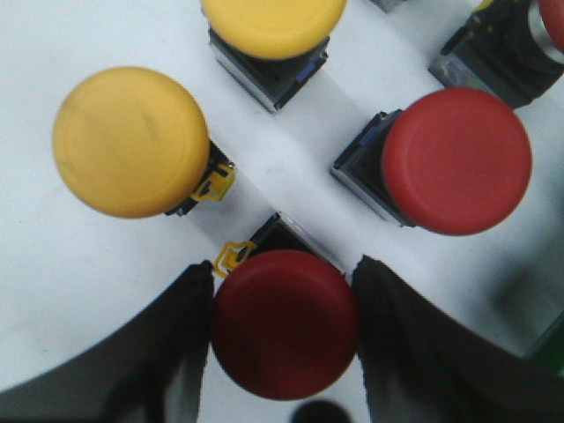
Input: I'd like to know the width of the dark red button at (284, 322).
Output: 38 mm or so.
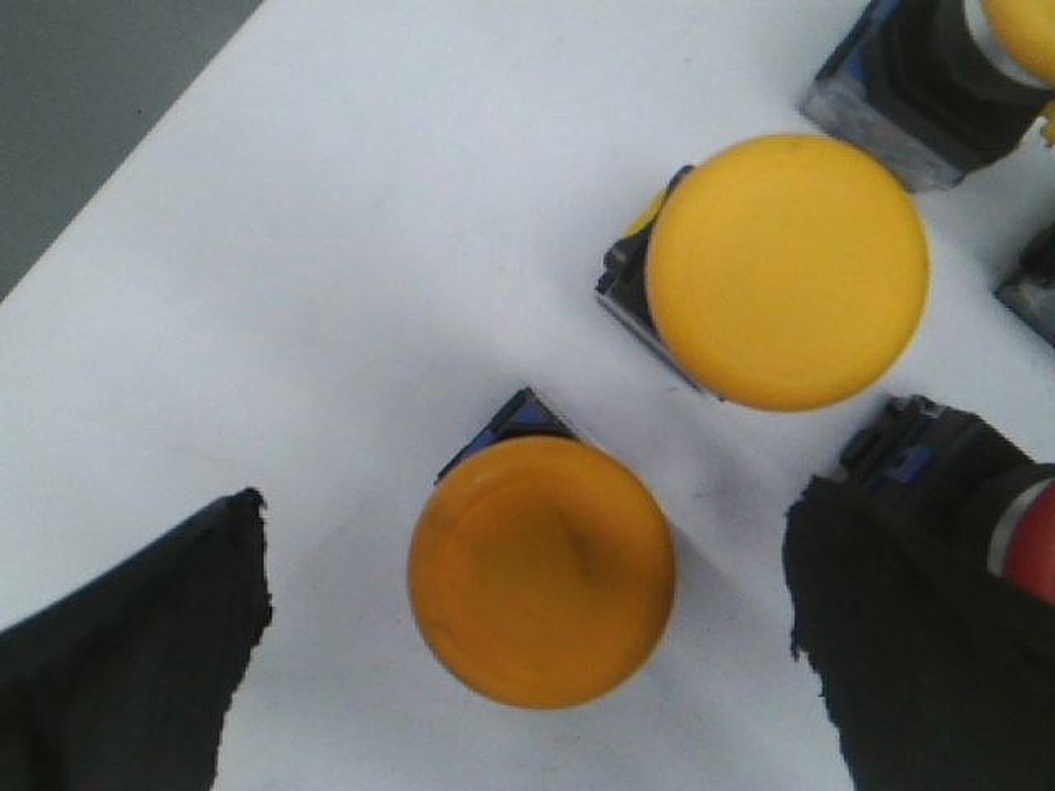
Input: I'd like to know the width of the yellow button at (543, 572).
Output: 38 mm or so.
